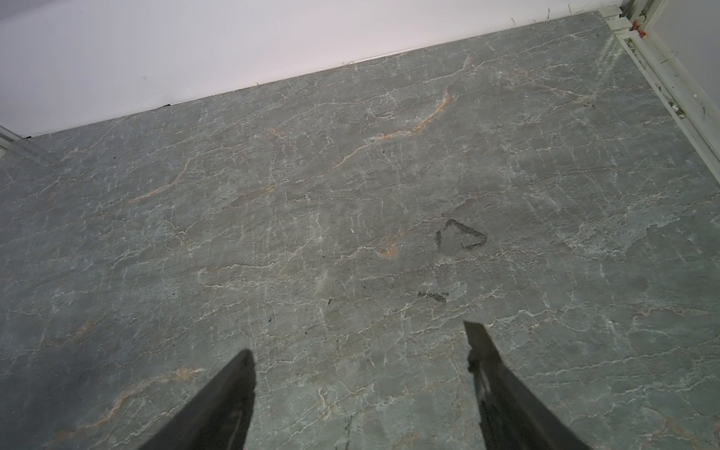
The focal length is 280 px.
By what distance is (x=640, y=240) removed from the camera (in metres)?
0.241

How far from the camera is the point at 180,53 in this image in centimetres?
43.6

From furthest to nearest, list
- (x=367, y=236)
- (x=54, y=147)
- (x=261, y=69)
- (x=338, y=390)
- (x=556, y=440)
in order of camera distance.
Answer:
(x=54, y=147) > (x=261, y=69) > (x=367, y=236) > (x=338, y=390) > (x=556, y=440)

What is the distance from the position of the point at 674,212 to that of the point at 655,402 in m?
0.154

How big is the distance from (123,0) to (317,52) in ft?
0.925

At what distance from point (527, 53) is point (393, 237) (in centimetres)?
29.9

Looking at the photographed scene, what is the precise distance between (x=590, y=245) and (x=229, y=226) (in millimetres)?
390

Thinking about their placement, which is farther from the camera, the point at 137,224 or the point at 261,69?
the point at 261,69

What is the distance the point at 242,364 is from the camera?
92 mm

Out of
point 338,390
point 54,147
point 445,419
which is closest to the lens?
point 445,419

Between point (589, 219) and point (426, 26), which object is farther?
point (426, 26)

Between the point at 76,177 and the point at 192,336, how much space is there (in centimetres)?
40.0

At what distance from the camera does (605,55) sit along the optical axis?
1.062 feet

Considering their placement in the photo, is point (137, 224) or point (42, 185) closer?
point (137, 224)

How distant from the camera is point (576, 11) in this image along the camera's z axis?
14.85 inches

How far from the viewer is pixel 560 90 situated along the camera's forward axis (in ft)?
1.045

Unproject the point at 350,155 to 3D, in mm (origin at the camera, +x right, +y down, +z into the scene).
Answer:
(-12, -86, 356)

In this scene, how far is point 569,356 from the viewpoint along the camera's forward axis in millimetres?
223

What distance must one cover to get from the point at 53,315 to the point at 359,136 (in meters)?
0.450

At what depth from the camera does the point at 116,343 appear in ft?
1.077

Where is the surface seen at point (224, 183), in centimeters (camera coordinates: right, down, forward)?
(-19.1, -5.7, 39.0)

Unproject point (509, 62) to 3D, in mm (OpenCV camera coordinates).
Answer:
(201, -204, 354)

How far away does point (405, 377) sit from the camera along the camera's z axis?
244 mm
